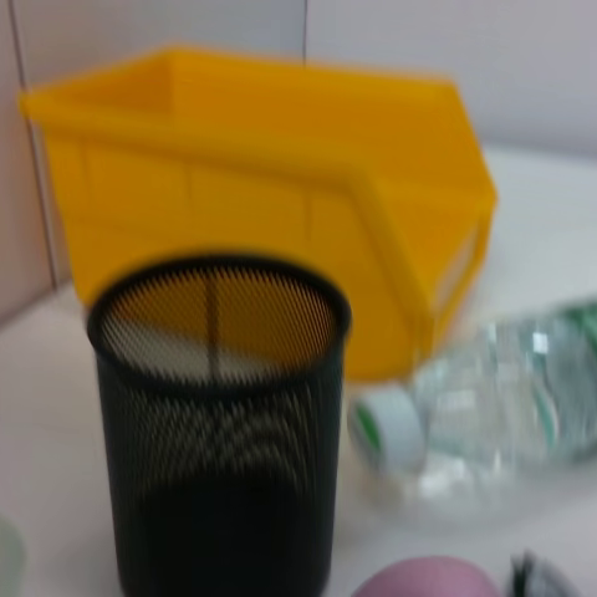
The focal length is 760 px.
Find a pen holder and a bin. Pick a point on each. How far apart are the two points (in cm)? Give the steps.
Pen holder: at (219, 424), depth ≈ 20.8 cm
Bin: at (285, 187), depth ≈ 33.1 cm
Difference in the image plane ≈ 8.7 cm
Depth difference = 33.1 − 20.8 = 12.3 cm
Straight-line distance = √(difference in the image plane² + depth difference²) = √(8.7² + 12.3²) = 15.1 cm
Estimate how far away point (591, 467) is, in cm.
33.1
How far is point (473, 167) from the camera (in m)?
0.42
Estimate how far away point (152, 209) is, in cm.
37.3
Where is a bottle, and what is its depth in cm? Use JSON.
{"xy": [506, 399], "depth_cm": 30.3}
